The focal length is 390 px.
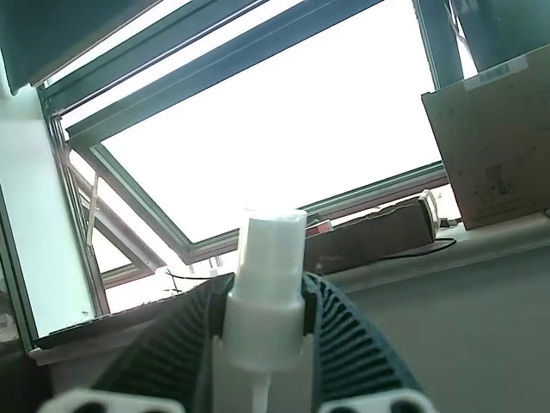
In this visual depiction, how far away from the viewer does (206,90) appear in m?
0.877

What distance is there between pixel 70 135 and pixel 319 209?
0.610m

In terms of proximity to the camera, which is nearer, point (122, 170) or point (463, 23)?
point (463, 23)

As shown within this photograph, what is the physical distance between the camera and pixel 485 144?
1.506 feet

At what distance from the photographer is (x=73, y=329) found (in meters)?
0.648

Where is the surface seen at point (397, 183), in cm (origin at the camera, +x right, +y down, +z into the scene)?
(24.1, -5.0, 82.7)

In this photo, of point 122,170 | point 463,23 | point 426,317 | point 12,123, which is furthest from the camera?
point 122,170

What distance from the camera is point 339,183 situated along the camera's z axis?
87.7cm

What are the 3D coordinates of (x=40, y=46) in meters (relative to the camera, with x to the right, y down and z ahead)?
(-0.499, -0.329, 0.791)

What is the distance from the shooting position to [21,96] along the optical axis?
0.853 m

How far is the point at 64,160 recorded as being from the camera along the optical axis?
35.66 inches

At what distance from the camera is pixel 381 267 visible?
461mm

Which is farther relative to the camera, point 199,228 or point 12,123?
point 199,228

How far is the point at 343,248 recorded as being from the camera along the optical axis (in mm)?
479

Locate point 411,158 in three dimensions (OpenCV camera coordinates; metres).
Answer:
(0.268, -0.102, 0.822)

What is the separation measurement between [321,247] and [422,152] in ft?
1.427

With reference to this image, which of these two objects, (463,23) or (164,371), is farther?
(463,23)

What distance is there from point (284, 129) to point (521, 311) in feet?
1.888

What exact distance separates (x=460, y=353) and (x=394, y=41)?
56.8cm

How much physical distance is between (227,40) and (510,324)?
27.29 inches

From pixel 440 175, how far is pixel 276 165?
1.166ft

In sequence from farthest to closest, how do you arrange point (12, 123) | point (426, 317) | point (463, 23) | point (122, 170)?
point (122, 170), point (12, 123), point (463, 23), point (426, 317)

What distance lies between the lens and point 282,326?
0.377 feet
